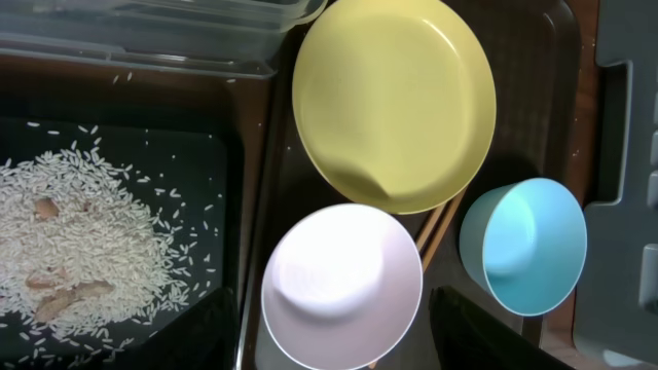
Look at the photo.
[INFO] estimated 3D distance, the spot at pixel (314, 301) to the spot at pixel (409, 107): 184 mm.
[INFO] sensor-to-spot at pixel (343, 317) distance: 275 mm.
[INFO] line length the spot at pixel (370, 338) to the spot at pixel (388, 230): 83 mm.
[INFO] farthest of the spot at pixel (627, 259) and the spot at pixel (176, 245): The spot at pixel (627, 259).
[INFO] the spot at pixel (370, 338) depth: 253 mm.
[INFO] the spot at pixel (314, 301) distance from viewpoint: 272 mm.
